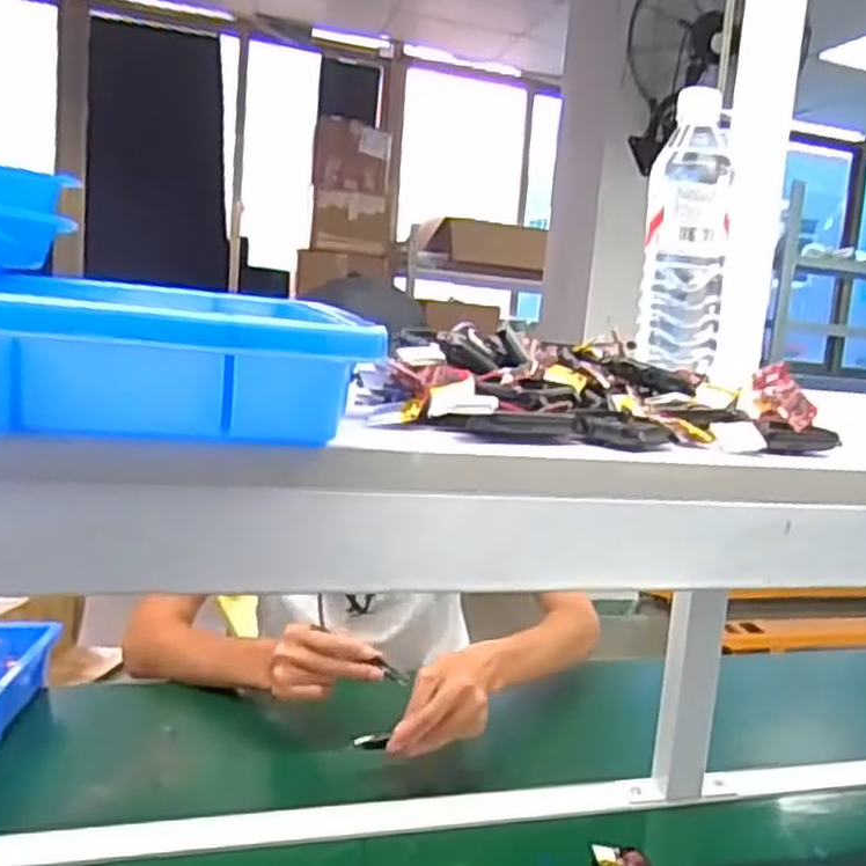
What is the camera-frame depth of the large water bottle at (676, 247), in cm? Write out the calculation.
Edge pixels: (698, 85), (675, 370)
True span across the line of sight ≈ 21.5 cm
Span in the image = √((698 - 675)² + (370 - 85)²) = 286 px
Focal length ≈ 880 px
Distance = focal length × true span / span in the image = 880 × 21.5 / 286 = 66.2 cm
